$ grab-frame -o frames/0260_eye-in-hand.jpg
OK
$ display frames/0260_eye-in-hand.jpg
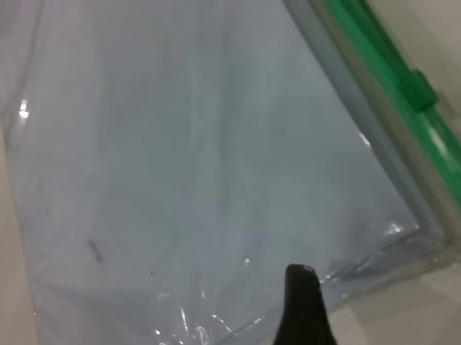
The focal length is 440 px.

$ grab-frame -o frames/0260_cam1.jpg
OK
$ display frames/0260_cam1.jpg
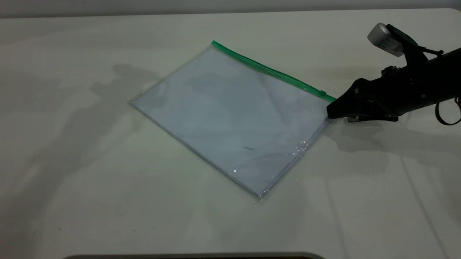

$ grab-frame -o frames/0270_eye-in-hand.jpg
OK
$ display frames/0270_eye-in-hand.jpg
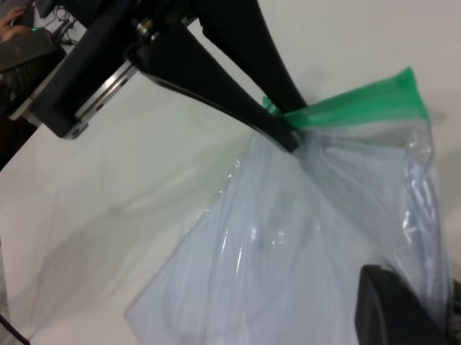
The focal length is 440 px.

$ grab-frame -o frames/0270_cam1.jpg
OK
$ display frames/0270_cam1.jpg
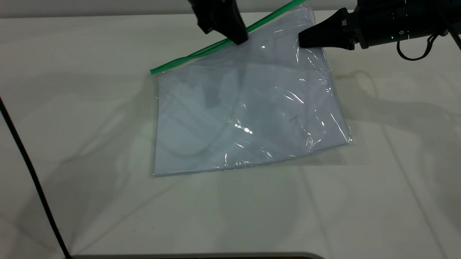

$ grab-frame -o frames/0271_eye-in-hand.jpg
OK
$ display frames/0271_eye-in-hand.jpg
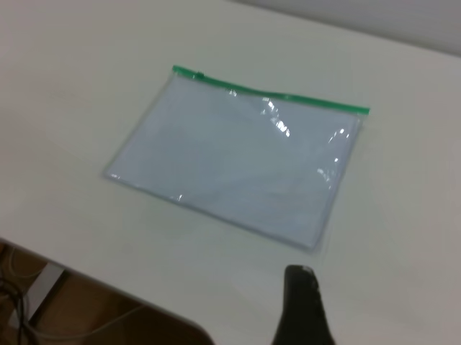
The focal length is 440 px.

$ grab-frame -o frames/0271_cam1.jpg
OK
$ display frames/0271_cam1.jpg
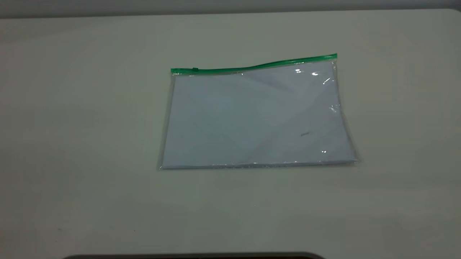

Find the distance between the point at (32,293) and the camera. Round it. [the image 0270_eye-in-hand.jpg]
Estimated at 0.50m.
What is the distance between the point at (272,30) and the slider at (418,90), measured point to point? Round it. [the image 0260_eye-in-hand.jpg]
About 0.07m apart.
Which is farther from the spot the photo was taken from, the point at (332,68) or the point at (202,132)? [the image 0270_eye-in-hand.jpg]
My answer is the point at (202,132).
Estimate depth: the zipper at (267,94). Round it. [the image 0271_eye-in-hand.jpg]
Approximately 0.69m.
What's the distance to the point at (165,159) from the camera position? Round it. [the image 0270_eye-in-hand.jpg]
It's 0.47m away.
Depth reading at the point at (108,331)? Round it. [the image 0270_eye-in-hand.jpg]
Close to 0.39m.
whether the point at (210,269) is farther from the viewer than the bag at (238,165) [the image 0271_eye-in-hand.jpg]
No.
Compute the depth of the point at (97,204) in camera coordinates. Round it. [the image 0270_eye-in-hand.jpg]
Close to 0.52m.
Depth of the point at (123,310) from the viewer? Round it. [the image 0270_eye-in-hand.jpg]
It's roughly 0.39m from the lens.
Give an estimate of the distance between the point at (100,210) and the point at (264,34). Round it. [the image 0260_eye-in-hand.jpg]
Estimated: 0.13m.
